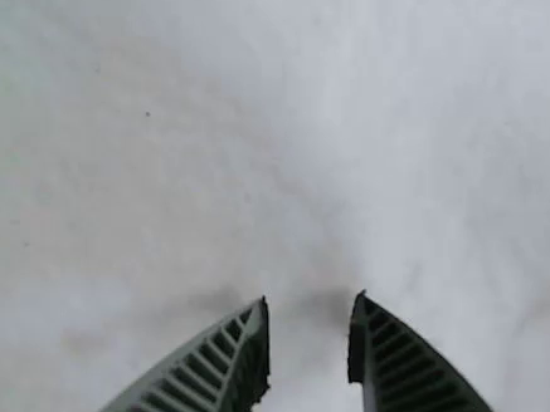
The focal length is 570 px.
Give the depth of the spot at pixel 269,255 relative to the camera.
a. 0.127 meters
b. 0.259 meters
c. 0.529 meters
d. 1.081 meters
a
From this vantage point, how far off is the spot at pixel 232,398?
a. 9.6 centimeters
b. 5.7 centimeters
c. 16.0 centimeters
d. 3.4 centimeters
a
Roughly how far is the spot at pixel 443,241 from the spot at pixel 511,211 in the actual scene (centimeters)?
1.6 centimeters
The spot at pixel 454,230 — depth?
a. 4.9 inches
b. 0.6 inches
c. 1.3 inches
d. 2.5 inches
a
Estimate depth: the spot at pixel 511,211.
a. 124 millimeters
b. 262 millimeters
a
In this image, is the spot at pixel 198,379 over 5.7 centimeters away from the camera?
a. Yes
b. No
a
